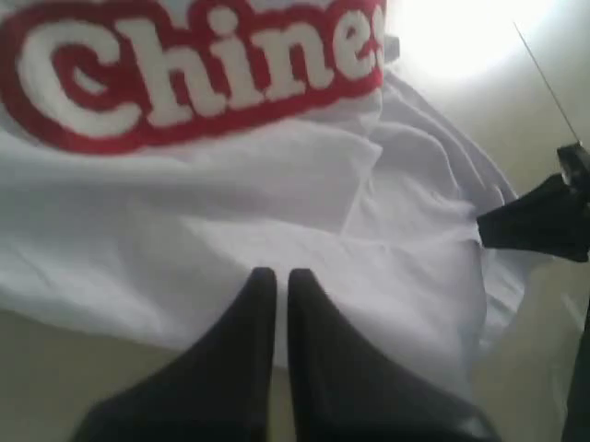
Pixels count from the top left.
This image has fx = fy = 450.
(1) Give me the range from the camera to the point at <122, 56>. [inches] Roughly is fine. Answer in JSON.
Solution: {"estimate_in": 10}
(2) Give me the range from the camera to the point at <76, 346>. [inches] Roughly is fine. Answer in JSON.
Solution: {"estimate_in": 8}
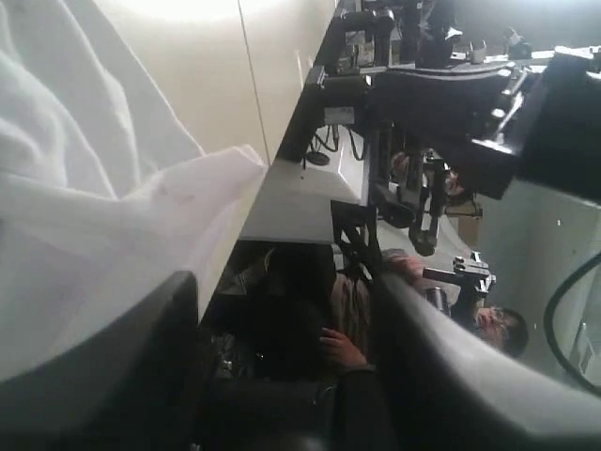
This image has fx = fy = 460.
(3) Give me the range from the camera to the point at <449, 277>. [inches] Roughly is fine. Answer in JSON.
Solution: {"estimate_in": 49}
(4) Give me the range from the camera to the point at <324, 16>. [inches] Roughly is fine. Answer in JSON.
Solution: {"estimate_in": 46}
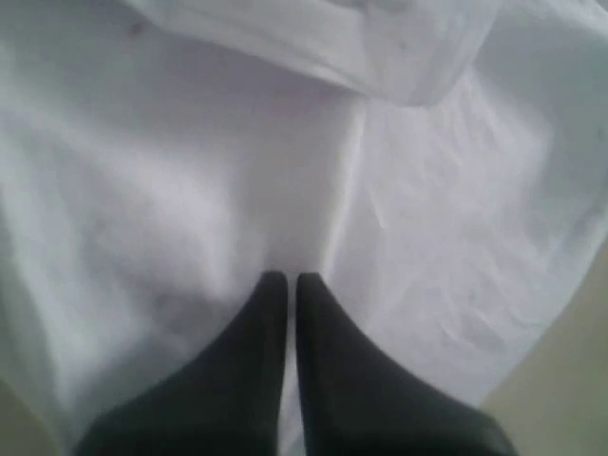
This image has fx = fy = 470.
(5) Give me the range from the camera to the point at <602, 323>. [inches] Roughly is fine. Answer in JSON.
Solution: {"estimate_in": 12}
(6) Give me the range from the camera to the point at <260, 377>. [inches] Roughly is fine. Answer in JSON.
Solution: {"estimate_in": 3}
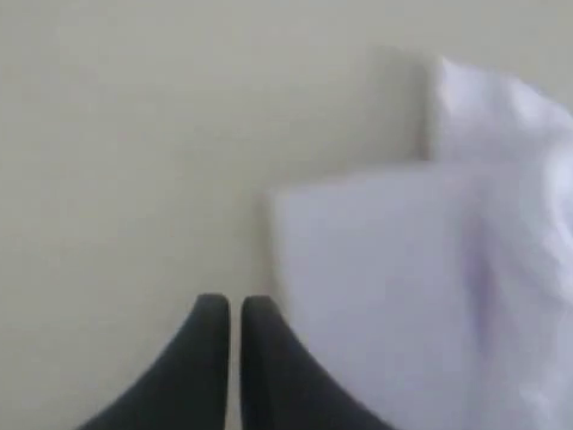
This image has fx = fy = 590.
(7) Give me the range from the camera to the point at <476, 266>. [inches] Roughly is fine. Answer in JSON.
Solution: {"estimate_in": 13}
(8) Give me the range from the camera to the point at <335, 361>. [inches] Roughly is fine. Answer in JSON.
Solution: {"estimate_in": 11}
